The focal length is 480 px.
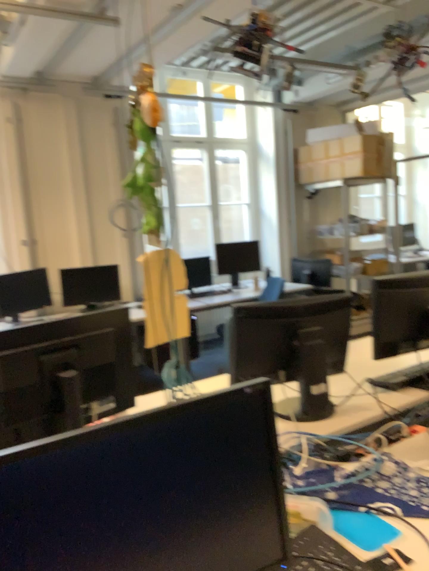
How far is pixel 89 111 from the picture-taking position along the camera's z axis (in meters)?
4.78

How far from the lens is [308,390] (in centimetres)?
185

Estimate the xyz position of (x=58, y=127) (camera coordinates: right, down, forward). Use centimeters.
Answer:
(-150, -150, 460)

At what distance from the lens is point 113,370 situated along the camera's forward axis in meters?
1.59

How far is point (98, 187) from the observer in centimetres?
489

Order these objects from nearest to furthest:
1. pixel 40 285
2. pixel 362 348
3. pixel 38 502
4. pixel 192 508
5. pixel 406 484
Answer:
pixel 38 502 → pixel 192 508 → pixel 406 484 → pixel 362 348 → pixel 40 285

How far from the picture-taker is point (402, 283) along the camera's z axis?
2057mm

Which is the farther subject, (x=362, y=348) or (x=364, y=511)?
(x=362, y=348)

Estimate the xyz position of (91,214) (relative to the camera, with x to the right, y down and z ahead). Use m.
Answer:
(-1.25, -0.70, 4.85)

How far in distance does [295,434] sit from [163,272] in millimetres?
745

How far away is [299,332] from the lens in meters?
1.84

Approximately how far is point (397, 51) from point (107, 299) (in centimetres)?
331

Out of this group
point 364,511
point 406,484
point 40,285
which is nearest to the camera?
point 364,511

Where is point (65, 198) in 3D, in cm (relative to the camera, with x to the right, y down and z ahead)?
(-147, -83, 469)

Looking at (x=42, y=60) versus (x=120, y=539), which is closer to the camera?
(x=120, y=539)

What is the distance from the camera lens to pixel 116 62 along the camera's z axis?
4.00 meters

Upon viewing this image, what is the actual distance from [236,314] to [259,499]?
958mm

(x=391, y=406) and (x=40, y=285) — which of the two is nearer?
(x=391, y=406)

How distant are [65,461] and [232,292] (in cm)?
403

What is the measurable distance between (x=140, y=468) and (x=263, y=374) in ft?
3.74

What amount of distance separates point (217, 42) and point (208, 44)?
75mm

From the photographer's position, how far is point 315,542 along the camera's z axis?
110 cm

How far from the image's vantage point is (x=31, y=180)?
4.53 meters
